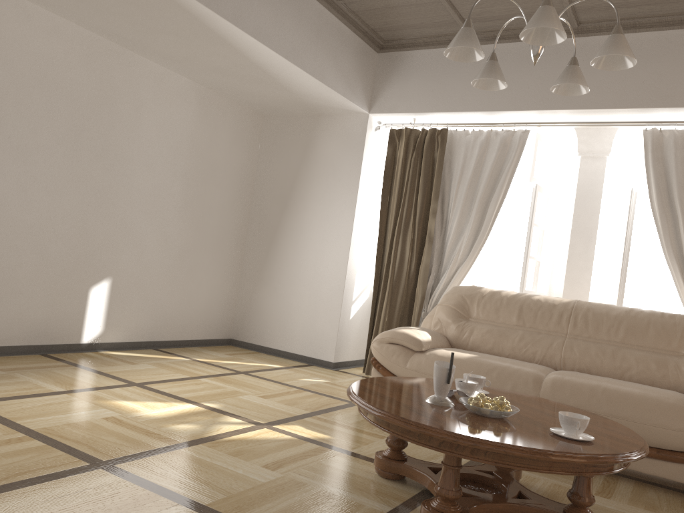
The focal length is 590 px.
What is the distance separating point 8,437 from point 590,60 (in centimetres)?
435

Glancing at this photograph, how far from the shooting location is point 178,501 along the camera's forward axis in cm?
202

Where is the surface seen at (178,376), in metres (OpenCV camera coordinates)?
(-1.12, 0.82, 4.03)

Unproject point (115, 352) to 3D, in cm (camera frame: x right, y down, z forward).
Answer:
(-175, 74, 458)

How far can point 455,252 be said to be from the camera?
5011mm

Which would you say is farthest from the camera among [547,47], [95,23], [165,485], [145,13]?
[547,47]

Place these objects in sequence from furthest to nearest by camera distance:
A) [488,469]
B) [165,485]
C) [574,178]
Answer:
[574,178]
[488,469]
[165,485]

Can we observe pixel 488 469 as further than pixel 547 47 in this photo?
No

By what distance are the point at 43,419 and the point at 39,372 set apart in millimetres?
999

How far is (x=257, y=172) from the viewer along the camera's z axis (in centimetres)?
589

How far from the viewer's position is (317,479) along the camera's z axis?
95.3 inches

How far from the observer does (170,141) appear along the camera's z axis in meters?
4.94

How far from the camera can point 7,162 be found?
3808 millimetres

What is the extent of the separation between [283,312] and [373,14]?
272cm

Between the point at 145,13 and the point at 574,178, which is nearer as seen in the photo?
the point at 145,13

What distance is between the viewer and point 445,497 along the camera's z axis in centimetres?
204

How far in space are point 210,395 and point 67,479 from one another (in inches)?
60.8

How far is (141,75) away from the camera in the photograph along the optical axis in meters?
4.62

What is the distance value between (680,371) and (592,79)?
221 centimetres

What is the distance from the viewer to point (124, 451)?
2.43 metres

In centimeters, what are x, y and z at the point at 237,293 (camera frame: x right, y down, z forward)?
(-103, 37, 586)

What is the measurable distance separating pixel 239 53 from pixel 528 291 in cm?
293

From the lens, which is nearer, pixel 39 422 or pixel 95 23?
pixel 39 422
